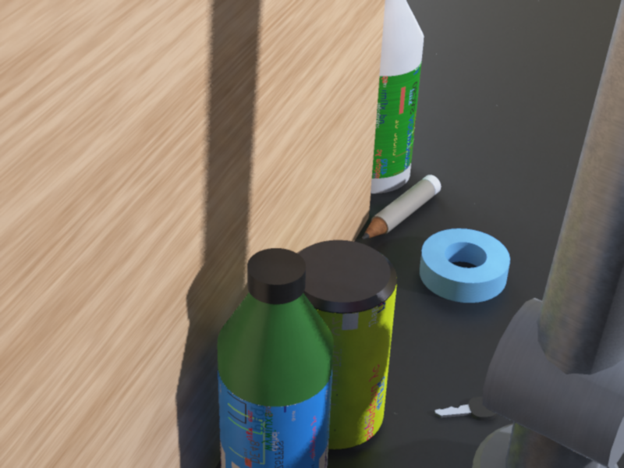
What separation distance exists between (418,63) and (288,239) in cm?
23.7

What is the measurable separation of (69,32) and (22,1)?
0.032 metres

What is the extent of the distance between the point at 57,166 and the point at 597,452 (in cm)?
31.3

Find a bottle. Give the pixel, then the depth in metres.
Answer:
(274,370), 0.549 metres

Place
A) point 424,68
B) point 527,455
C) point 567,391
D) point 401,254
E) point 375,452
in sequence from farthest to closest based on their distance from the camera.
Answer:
1. point 424,68
2. point 401,254
3. point 375,452
4. point 527,455
5. point 567,391

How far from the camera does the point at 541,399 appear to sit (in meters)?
0.549

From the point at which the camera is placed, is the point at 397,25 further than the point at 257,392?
Yes

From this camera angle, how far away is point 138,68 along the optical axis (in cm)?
43.5

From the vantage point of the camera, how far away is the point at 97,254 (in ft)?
1.450

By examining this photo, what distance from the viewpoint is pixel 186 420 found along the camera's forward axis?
0.590 metres

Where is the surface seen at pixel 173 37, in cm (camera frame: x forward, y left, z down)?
(45.9, 5.9, -8.4)

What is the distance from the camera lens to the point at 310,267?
0.624 m

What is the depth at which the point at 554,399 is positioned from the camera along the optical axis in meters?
0.545

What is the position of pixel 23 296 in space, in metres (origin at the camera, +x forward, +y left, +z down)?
(0.395, 0.107, 0.023)

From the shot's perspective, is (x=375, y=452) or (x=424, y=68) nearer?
(x=375, y=452)

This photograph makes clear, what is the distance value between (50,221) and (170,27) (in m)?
0.106

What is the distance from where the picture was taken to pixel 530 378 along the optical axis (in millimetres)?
551

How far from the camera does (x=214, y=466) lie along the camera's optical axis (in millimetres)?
655
